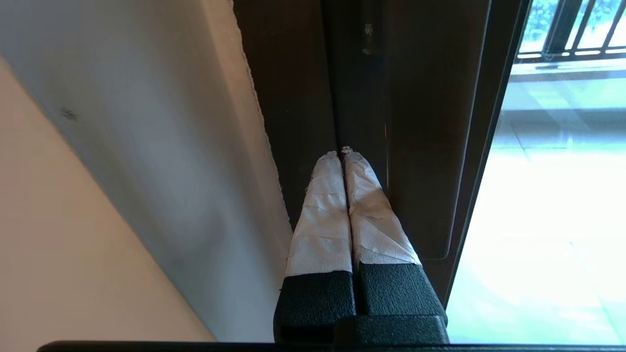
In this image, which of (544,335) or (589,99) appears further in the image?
(589,99)

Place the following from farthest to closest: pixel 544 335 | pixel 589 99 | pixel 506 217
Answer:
pixel 589 99 > pixel 506 217 > pixel 544 335

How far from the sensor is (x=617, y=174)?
53.34 inches

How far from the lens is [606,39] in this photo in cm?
161.3

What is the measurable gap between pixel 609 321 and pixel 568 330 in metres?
0.129

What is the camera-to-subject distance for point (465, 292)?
105.6 cm

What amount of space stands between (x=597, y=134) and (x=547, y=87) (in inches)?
13.10

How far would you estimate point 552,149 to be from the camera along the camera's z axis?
1.511 meters

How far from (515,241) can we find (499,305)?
0.992ft

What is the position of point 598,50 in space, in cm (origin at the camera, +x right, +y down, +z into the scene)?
(150.4, -70.3, 164.9)

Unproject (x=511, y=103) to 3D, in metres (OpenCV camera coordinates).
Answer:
(1.097, -0.438, 1.737)

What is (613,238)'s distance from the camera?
1152 mm

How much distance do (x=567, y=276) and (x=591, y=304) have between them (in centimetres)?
10.1

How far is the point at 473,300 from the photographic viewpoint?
1.031 metres

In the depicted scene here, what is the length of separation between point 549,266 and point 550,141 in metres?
0.762

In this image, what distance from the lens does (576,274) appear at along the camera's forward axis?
106.7 centimetres

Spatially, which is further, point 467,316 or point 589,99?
point 589,99

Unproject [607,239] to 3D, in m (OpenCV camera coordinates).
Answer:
(1.077, 0.209, 1.147)

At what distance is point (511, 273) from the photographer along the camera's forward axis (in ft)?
3.594

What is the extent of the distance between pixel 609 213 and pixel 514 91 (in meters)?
0.774

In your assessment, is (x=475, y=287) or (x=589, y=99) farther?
(x=589, y=99)

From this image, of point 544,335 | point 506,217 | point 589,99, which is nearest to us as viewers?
point 544,335

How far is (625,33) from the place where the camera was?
5.027 feet
